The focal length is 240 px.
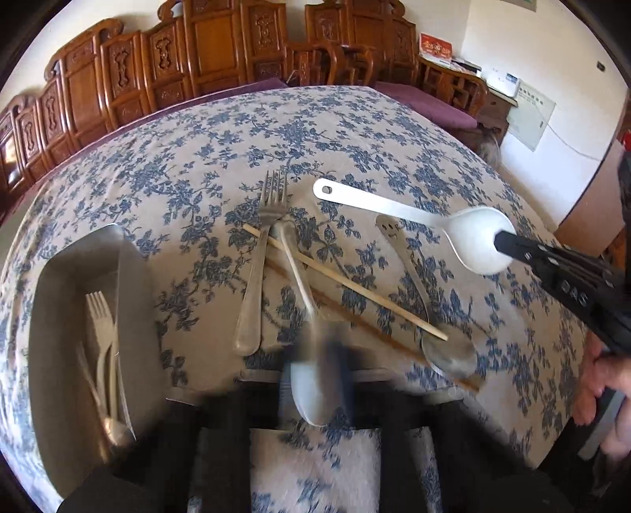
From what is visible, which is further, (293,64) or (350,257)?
(293,64)

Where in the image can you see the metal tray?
[63,276]

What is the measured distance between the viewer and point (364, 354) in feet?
0.510

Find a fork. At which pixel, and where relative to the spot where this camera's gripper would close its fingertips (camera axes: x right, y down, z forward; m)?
(260, 252), offset (-0.045, -0.048, 0.067)

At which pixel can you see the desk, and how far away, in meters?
[354, 130], 0.341 meters

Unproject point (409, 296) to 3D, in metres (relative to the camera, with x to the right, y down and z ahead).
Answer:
(0.075, 0.022, 0.182)

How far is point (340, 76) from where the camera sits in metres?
0.567

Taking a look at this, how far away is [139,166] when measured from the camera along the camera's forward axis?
28.2 centimetres

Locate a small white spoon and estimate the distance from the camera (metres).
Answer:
[312, 394], 0.124 metres

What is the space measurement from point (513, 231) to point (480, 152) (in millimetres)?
1594

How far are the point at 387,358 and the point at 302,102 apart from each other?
491 mm

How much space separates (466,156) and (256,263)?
0.404m

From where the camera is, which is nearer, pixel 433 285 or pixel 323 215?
pixel 433 285

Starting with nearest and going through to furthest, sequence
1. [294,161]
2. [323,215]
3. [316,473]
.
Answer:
1. [316,473]
2. [323,215]
3. [294,161]

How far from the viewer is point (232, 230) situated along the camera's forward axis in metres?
0.210

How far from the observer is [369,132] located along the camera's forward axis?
34.4 centimetres

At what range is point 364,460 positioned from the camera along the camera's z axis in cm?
11.5

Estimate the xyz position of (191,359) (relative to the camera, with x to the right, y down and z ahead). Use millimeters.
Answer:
(-87, 63, 145)

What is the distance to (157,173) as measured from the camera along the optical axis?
0.266 metres

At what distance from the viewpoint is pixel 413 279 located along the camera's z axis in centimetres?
18.9

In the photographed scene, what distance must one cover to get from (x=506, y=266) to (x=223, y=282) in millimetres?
232
